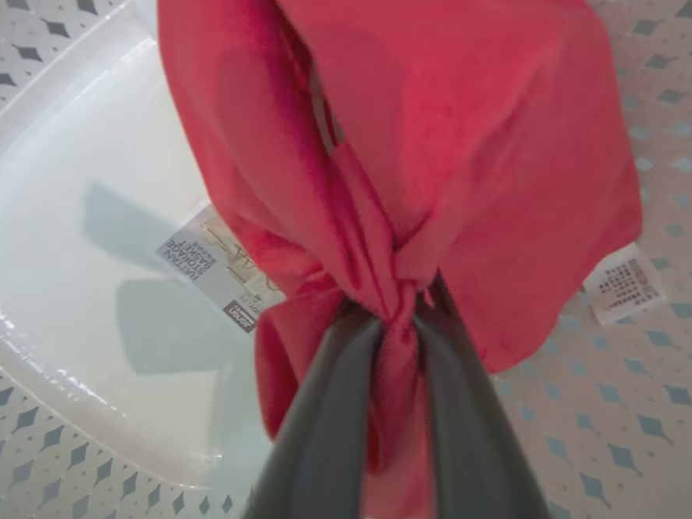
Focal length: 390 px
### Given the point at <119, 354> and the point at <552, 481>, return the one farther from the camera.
The point at <119, 354>.

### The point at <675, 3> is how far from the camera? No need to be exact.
4 inches.

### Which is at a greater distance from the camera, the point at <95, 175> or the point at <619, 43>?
The point at <95, 175>.

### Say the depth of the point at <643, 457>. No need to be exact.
4 inches.

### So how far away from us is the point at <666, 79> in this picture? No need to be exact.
5 inches.

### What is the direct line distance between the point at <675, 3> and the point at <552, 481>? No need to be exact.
6 inches.

